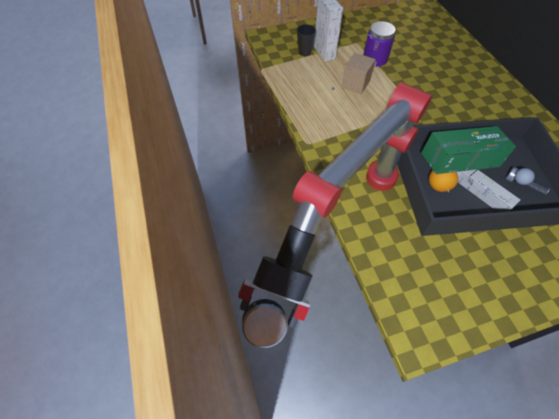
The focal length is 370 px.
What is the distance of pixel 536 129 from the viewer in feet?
3.347

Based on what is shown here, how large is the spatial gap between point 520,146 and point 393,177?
16.58 inches

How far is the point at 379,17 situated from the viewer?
4.639ft

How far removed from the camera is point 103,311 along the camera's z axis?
66.20 inches

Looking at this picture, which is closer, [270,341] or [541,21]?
[270,341]

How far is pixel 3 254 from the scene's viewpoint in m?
1.835

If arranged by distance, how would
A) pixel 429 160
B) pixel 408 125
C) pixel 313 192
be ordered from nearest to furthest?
pixel 313 192, pixel 408 125, pixel 429 160

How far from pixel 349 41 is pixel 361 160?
32.88 inches

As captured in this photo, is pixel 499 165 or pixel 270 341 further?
pixel 499 165

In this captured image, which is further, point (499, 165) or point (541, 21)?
point (541, 21)

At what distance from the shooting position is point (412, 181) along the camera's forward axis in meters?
0.932

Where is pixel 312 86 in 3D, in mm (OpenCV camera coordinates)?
(109, -403, 1199)

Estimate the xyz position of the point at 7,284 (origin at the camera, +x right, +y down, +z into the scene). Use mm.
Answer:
(-1305, 360, 1751)

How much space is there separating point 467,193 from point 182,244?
82.0 cm

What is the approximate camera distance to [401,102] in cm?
73.0

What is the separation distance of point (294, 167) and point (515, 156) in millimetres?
1241

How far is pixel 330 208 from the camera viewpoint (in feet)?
2.185

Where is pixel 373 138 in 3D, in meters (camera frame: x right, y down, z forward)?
(0.179, -0.135, 0.696)

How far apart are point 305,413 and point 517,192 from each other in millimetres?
1126

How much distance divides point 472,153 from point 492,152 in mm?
62

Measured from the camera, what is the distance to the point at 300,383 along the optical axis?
4.991 feet

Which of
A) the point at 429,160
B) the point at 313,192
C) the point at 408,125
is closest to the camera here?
the point at 313,192

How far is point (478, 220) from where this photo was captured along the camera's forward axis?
0.861m
